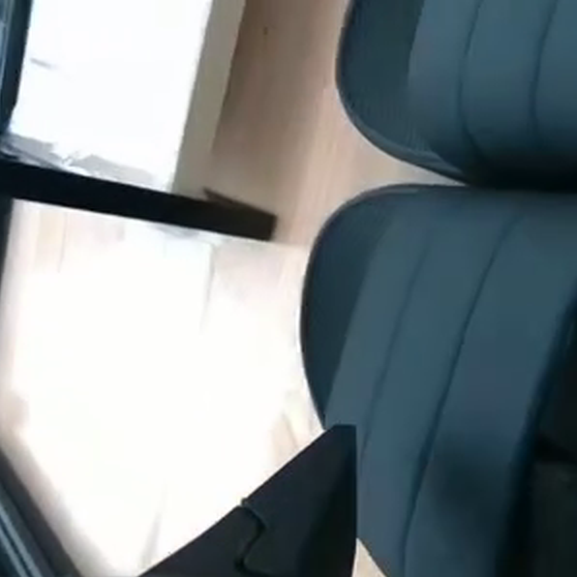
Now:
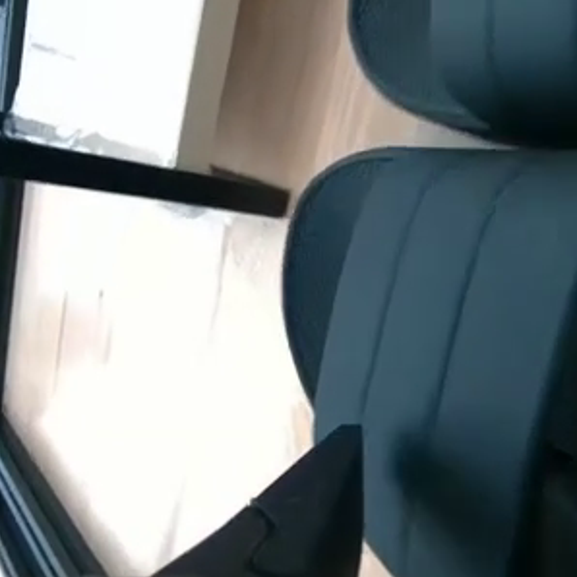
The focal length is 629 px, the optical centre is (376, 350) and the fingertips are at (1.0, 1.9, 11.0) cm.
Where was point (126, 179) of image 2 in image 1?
[119, 200]
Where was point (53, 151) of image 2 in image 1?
[46, 172]
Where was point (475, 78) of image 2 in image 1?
[445, 129]
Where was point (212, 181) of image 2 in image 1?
[203, 204]
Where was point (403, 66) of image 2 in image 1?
[384, 114]
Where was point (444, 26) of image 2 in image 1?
[420, 82]
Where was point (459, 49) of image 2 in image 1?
[433, 103]
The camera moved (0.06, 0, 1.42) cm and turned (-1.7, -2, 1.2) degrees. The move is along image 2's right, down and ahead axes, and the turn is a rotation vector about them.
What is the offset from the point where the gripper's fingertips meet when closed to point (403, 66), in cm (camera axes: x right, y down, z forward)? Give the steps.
Same point in image 1: (384, 114)
Lens distortion: small
Without the rotation = (384, 114) rotated by (1.7, 2, -1.2) degrees = (401, 92)
Parallax in y = 92 - 66 = 26 px
Pixels from centre = 92 - 350 = -258 px
Depth = (focal length * move down - pixels from centre * move ahead) / parallax = (629 * 0 - (-258) * 1.42) / 26 = (0 - (-366.36)) / 26 = 366.36 / 26 = 14.1 cm
Right of the camera = (x - centre x) * depth / focal length = (403 - 376) * 14.1 / 629 = 0.6 cm
Down from the camera = (y - centre y) * depth / focal length = (66 - 350) * 14.1 / 629 = -6.4 cm
Offset = (right, down, depth) - fingertips = (0.6, -6.4, 14.1) - (1.0, 1.9, 11.0) = (-0.4, -8.3, 3.1) cm
Would the fingertips close on that exact spot? no
